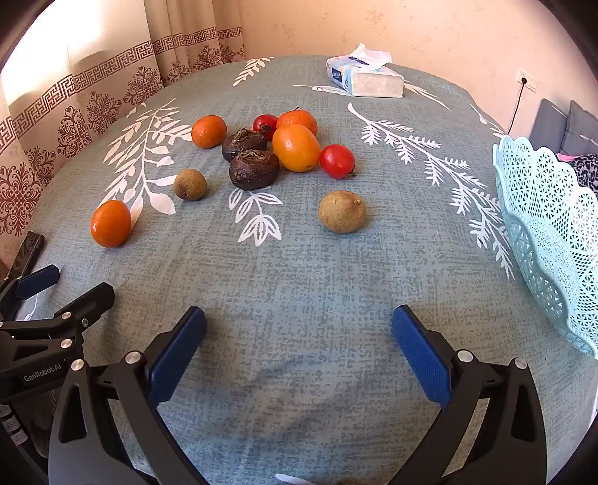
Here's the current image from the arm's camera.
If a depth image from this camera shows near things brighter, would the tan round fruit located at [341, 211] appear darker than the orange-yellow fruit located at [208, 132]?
No
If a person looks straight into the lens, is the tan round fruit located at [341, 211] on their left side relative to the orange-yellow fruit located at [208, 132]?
Yes
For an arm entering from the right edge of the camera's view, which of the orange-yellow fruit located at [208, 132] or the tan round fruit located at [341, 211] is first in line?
The tan round fruit
